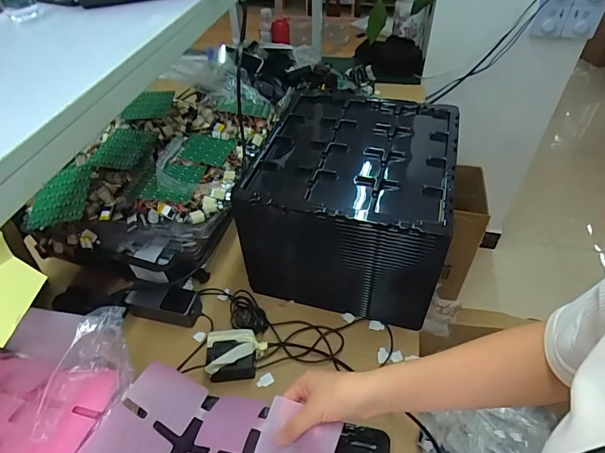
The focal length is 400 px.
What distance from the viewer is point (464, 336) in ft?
3.308

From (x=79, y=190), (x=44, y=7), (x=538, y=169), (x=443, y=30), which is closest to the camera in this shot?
(x=44, y=7)

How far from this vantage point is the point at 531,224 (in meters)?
1.687

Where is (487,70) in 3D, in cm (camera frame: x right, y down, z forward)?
(56.0, -47.3, 119.7)

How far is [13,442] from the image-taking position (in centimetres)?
46.3

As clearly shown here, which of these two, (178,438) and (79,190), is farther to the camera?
(79,190)

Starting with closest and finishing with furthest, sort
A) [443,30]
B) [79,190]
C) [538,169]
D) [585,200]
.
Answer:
[79,190]
[443,30]
[538,169]
[585,200]

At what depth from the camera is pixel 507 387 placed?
41.4 centimetres

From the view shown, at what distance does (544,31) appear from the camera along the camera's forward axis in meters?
1.084

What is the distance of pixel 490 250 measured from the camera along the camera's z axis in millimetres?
1717

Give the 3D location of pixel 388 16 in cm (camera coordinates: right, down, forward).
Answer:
(34.1, -83.3, 156.9)

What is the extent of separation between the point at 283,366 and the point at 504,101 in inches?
41.93

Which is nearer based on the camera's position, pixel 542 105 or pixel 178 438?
pixel 178 438

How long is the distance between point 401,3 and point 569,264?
1350 millimetres

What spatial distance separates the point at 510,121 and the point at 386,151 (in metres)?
0.863

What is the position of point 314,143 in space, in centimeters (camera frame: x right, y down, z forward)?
(2.2, -15.0, 71.5)

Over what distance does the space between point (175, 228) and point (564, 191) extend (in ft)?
5.353

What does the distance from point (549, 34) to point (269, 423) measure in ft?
3.992

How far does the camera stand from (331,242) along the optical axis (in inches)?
24.52

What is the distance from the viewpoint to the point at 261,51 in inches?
48.94

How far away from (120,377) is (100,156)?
18.17 inches

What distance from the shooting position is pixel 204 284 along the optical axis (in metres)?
0.796

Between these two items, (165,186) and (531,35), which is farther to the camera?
(531,35)
